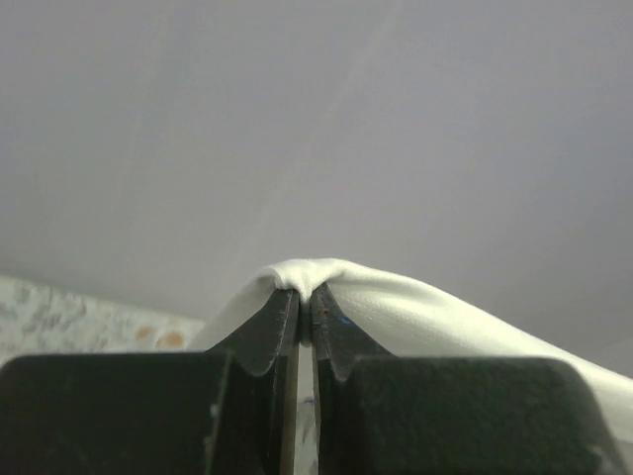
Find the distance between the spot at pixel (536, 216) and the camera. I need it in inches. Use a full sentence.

Looking through the camera, the spot at pixel (536, 216) is about 22.7 inches away.

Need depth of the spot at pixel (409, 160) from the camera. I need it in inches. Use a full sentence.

In this image, the depth of the spot at pixel (409, 160) is roughly 19.5 inches.

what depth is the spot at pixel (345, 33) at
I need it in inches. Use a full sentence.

Seen from the camera, the spot at pixel (345, 33) lies at a depth of 15.2 inches.

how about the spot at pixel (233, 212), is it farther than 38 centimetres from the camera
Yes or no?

Yes.

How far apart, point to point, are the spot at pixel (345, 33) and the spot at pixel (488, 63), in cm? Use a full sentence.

As the crow flies, the spot at pixel (345, 33) to the spot at pixel (488, 63) is 16.1 centimetres.

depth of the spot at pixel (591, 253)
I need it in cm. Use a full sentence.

In camera coordinates, the spot at pixel (591, 253) has a depth of 64.1 centimetres.

